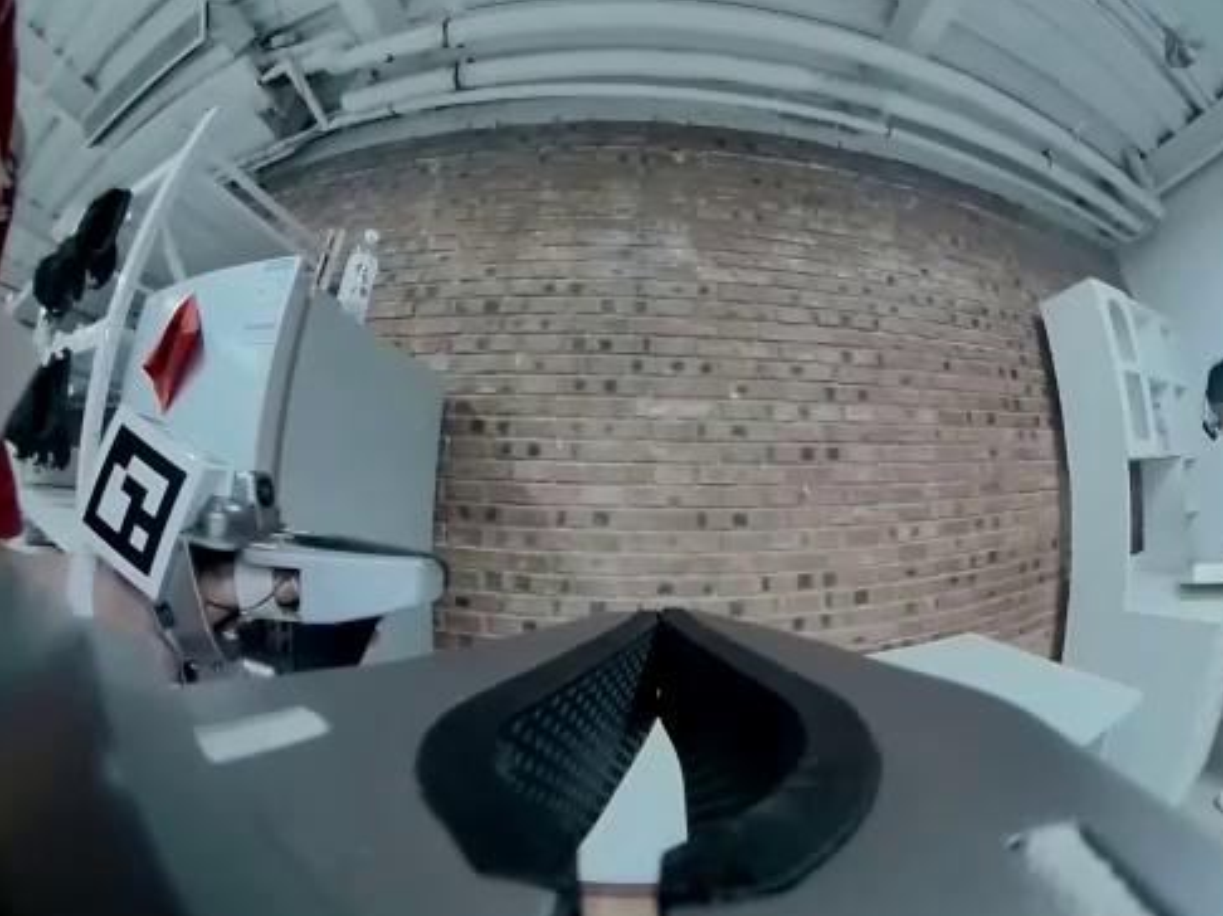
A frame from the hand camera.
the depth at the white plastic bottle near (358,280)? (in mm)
603 mm

